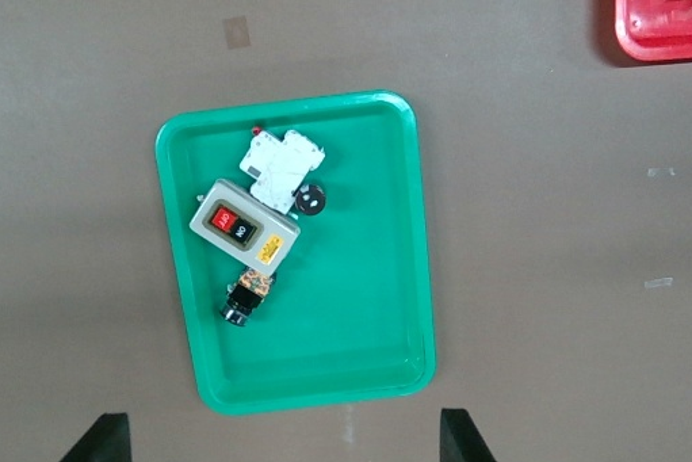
Query: Along the approach axis only, how far from the fingertips to the dark round capacitor seen at [309, 195]? Reply in plain English.
Result: I'd say 14.0 in.
